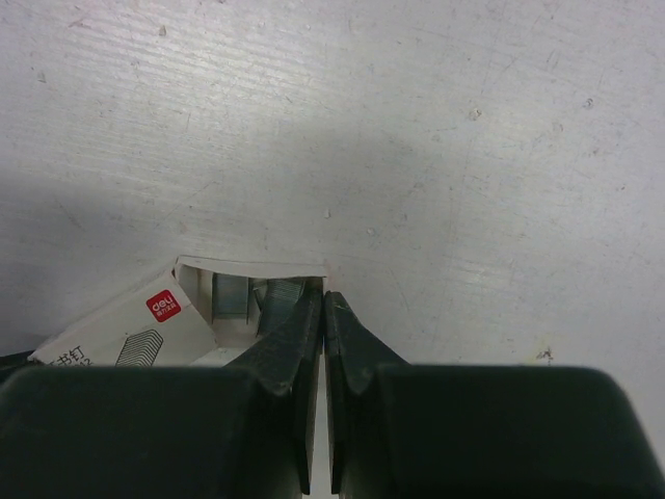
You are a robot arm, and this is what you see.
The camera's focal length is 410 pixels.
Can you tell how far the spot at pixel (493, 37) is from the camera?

Its depth is about 5.4 inches.

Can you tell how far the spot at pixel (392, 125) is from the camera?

Its depth is about 5.5 inches.

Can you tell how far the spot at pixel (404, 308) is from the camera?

Its depth is about 6.2 inches.

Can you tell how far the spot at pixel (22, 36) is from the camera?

Its depth is about 4.8 inches.

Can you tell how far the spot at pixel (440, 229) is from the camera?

Its depth is about 6.0 inches.

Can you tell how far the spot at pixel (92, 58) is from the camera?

Its depth is about 4.9 inches.

